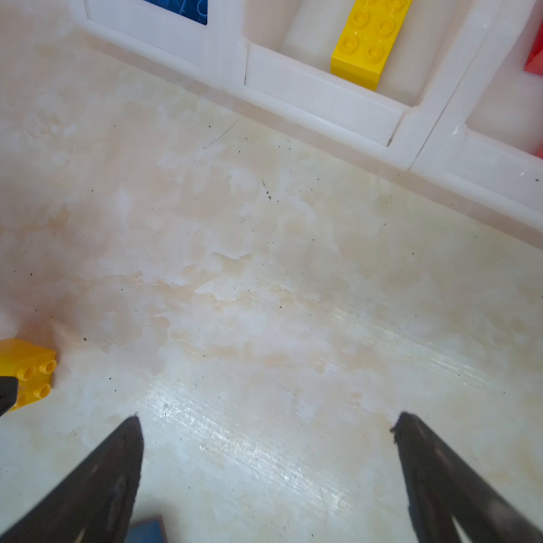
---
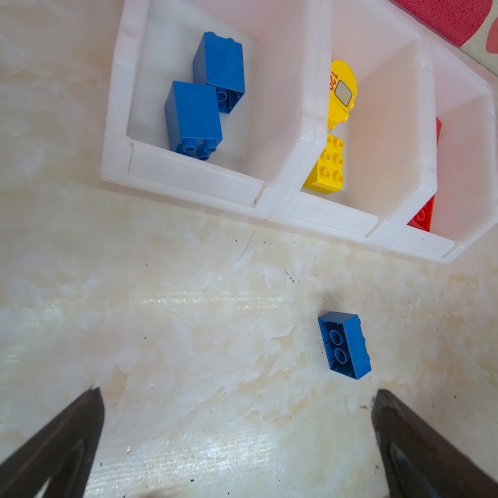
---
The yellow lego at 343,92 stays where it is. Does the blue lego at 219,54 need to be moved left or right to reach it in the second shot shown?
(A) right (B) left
(A) right
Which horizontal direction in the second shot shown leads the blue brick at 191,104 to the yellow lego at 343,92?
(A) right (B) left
(A) right
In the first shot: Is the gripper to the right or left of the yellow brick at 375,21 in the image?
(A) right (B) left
(B) left
